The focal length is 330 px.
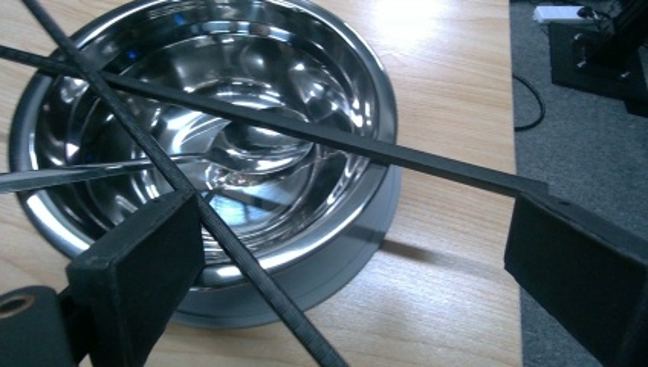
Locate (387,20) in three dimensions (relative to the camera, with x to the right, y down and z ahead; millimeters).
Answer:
(44, -111, 227)

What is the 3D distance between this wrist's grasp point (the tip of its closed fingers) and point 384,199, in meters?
0.052

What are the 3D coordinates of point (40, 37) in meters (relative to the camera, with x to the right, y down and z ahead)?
(-0.170, -0.087, 0.198)

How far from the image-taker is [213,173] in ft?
0.501

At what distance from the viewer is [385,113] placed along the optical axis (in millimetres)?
126

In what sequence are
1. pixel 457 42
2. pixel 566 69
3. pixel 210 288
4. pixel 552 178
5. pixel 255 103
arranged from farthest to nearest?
pixel 566 69 → pixel 552 178 → pixel 457 42 → pixel 255 103 → pixel 210 288

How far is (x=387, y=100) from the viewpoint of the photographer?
12.8 centimetres

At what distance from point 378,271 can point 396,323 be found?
0.074ft

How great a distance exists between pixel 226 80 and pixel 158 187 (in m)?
0.066

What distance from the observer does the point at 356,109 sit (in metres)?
0.141

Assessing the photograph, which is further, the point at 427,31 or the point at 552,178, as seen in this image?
the point at 552,178

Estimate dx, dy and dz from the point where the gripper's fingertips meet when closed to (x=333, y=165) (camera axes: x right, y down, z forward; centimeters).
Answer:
(-0.4, -1.4, 3.2)

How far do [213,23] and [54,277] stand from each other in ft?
0.434

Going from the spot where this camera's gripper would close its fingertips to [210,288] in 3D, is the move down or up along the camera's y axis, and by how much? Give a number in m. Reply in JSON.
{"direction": "down", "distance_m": 0.024}

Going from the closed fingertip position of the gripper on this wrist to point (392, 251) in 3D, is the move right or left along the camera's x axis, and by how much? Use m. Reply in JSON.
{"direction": "right", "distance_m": 0.023}

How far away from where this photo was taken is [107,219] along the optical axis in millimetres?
117

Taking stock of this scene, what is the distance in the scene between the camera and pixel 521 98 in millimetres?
1064

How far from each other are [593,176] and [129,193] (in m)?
1.184

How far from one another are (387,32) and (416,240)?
143mm

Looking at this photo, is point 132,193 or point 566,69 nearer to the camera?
point 132,193

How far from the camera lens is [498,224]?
163 millimetres

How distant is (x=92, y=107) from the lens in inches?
5.29

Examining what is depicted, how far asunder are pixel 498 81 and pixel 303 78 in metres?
0.128

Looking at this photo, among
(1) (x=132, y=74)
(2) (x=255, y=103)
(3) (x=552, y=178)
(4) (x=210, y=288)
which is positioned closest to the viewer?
(4) (x=210, y=288)

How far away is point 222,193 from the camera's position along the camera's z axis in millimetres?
153

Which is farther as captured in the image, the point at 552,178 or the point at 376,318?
the point at 552,178

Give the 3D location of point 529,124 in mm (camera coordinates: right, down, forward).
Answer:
(635, -180, 1017)
